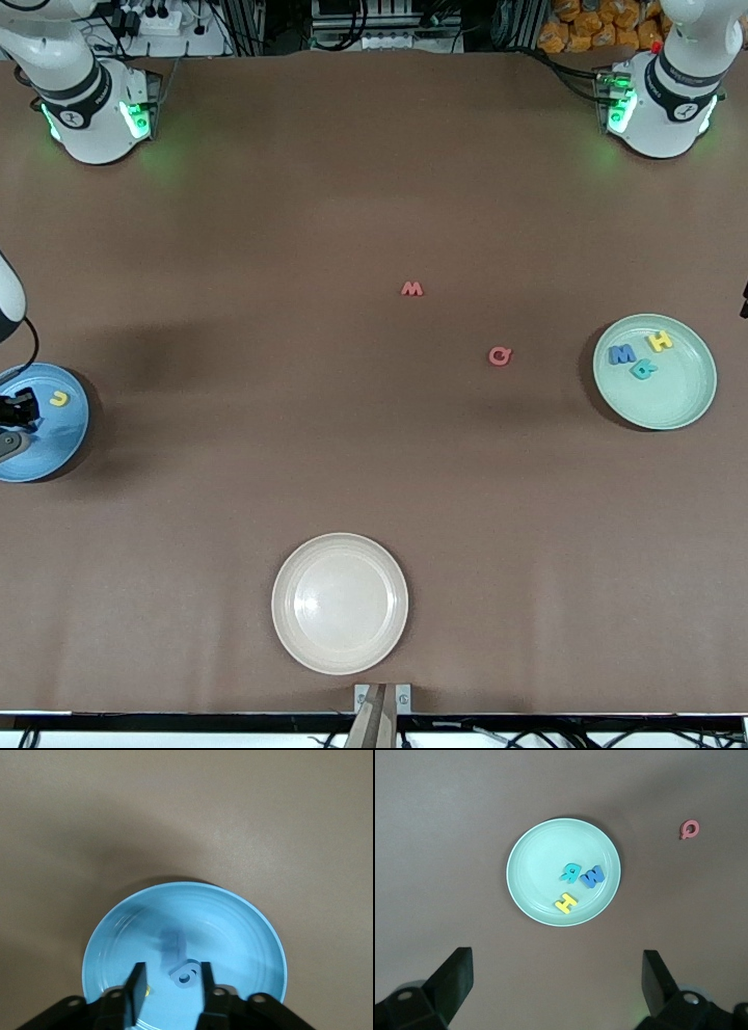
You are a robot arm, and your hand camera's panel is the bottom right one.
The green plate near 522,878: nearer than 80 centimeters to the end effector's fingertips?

Yep.

